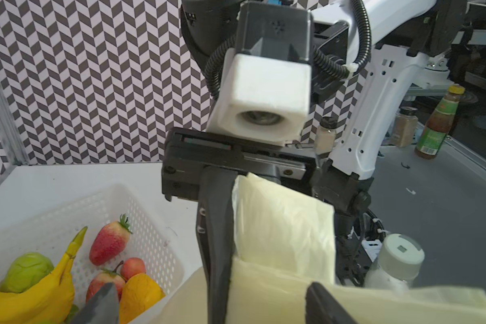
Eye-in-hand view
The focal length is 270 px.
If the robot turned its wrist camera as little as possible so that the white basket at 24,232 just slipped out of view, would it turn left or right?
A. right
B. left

A

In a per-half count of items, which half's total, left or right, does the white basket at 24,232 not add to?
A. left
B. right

B

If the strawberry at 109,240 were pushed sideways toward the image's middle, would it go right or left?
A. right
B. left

A

